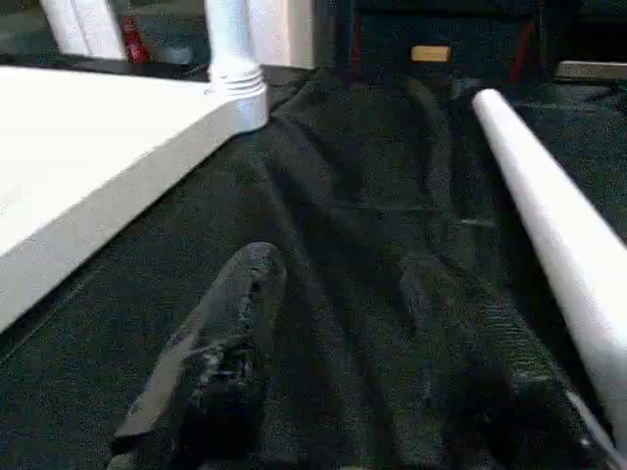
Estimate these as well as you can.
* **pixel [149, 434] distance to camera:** 6 centimetres
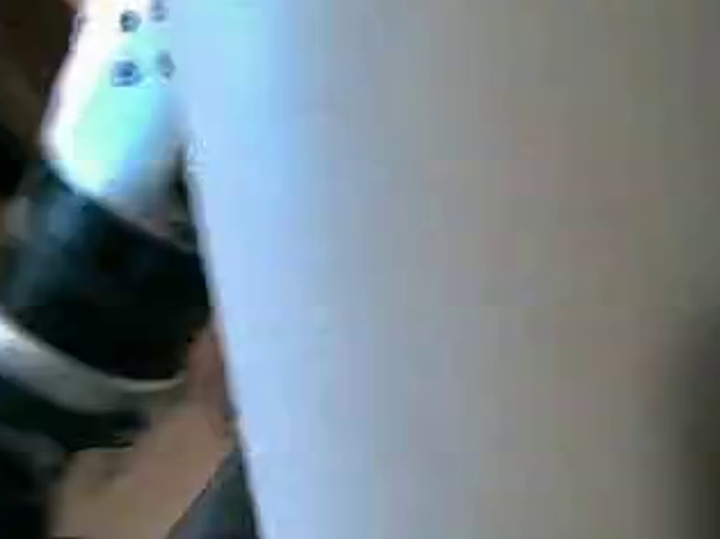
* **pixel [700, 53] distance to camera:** 5 centimetres
